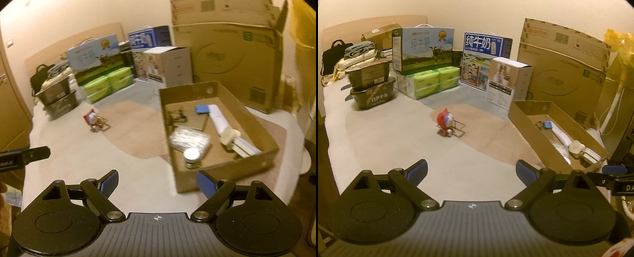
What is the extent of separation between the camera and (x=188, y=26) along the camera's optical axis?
41.7 cm

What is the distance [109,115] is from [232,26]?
525 mm

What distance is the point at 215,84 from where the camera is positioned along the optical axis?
1.530 feet

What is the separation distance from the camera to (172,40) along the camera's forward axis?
0.564 metres

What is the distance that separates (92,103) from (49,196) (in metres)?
0.675

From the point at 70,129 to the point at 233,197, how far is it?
0.599 metres

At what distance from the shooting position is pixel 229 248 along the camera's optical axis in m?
0.037

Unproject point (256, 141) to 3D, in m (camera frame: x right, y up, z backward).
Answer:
(0.233, -0.011, -0.293)

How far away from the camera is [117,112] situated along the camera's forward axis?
539 mm

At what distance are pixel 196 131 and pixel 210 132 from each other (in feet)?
0.172

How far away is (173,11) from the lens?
425mm

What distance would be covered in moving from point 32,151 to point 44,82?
125.8cm

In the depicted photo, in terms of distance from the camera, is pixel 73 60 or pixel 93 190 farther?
pixel 73 60

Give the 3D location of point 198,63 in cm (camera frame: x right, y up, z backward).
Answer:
(15.2, 27.7, -49.2)

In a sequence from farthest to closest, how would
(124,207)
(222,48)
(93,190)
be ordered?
1. (222,48)
2. (124,207)
3. (93,190)

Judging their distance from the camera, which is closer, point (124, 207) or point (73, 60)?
point (124, 207)

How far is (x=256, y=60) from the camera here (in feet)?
1.026

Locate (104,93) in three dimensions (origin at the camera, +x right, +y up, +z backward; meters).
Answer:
(-0.263, 0.215, -0.672)

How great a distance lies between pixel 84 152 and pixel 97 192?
14.61 inches

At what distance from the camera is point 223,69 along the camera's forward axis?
1.390 feet

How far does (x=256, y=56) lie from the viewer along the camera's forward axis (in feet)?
1.006

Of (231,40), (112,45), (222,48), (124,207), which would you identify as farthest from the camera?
(112,45)

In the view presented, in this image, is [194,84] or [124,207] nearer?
[124,207]
